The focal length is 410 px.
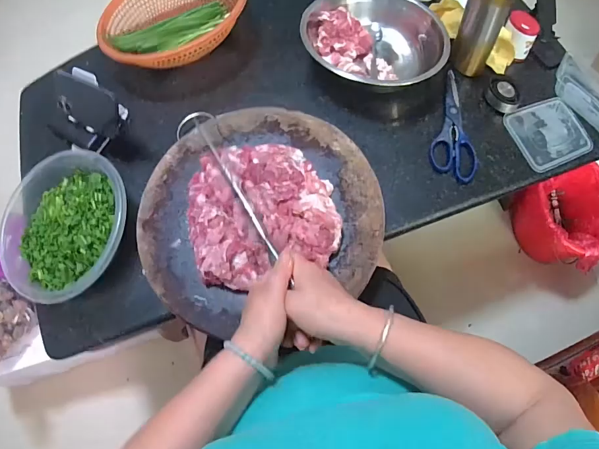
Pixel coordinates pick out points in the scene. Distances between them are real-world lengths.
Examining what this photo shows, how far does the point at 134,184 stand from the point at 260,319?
1.165ft

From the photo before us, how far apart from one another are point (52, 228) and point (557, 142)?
2.722ft

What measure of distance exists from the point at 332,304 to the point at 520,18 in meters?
0.634

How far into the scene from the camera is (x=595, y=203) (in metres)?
0.861

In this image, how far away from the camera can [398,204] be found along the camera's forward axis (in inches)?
22.48

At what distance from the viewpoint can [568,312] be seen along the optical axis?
903 millimetres

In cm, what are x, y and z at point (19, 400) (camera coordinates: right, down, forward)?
(-88.2, 53.5, 97.0)

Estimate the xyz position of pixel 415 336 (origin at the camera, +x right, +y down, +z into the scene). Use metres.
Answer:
(0.104, 0.096, 0.339)

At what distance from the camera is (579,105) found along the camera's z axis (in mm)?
612

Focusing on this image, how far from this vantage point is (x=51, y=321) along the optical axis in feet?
1.777

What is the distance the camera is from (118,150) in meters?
0.644

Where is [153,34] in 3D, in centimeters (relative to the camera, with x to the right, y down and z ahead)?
(-25.2, -35.7, 65.2)

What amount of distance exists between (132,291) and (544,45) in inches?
35.96

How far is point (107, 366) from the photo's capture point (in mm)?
977

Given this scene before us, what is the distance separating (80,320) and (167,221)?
0.212 metres

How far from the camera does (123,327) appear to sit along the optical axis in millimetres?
544

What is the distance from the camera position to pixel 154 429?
306mm

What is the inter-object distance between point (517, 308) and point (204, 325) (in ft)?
2.762
